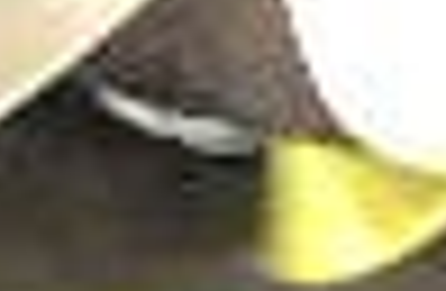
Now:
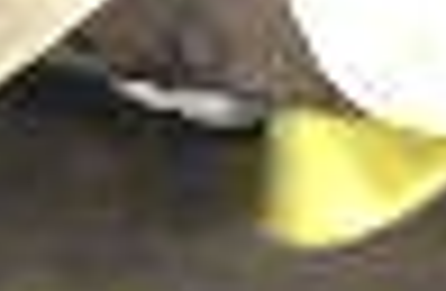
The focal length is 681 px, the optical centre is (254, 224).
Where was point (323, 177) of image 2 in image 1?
[323, 211]
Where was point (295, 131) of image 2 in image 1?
[296, 164]
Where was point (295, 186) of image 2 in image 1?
[295, 219]
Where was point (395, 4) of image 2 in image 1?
[403, 38]
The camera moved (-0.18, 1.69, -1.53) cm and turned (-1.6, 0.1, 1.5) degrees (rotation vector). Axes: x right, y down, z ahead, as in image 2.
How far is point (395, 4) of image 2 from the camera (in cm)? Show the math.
In image 1: (403, 38)
Lens distortion: too large to triangulate
Depth by eye ~ 49.4 cm
